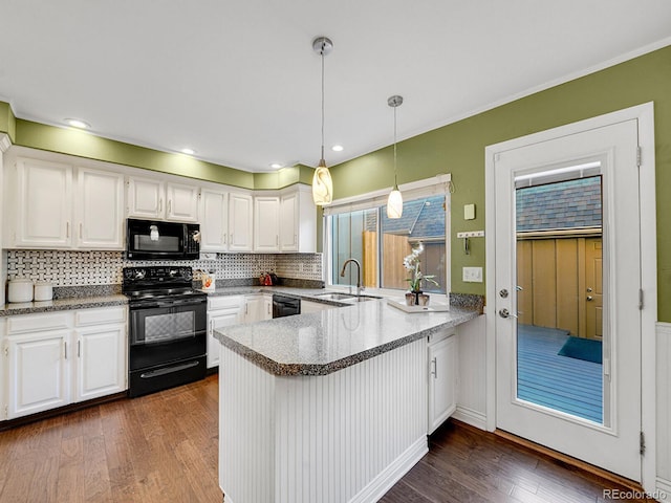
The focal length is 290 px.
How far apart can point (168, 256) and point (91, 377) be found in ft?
4.43

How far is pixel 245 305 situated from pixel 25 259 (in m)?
2.15

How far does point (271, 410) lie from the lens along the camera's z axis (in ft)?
3.87

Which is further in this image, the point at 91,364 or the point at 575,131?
the point at 91,364

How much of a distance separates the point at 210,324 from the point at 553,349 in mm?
3281

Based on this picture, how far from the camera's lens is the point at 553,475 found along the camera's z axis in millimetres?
1777

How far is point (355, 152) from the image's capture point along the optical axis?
3396mm

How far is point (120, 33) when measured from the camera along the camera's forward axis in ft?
5.27

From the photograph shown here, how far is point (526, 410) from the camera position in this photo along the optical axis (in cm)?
209

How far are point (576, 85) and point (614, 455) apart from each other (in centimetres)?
236

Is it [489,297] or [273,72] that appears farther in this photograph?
[489,297]

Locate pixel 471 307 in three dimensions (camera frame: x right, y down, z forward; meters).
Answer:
(1.12, 0.46, 2.40)

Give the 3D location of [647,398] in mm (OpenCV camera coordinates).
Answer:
(1778, 840, 1653)

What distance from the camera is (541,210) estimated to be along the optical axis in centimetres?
208

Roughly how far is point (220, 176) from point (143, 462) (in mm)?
3057

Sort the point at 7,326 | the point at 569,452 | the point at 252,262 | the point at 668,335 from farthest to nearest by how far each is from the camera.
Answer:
the point at 252,262, the point at 7,326, the point at 569,452, the point at 668,335

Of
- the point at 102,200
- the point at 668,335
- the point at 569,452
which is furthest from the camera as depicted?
the point at 102,200

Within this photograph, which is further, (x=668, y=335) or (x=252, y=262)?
(x=252, y=262)

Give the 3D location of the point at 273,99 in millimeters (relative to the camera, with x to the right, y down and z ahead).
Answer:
(-490, -1198, 2277)

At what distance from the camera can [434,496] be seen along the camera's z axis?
1.63m

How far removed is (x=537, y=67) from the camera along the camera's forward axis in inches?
74.7

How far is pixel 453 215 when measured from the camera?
255 cm

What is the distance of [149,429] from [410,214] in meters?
3.04
